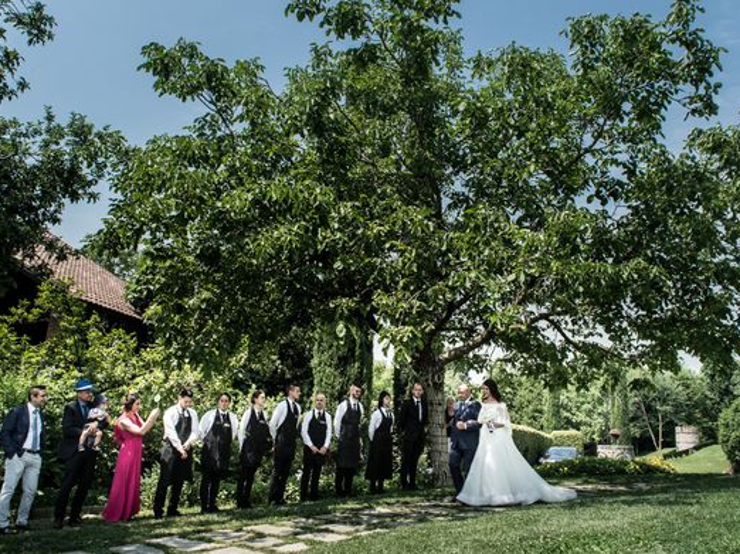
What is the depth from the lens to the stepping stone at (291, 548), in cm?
739.1
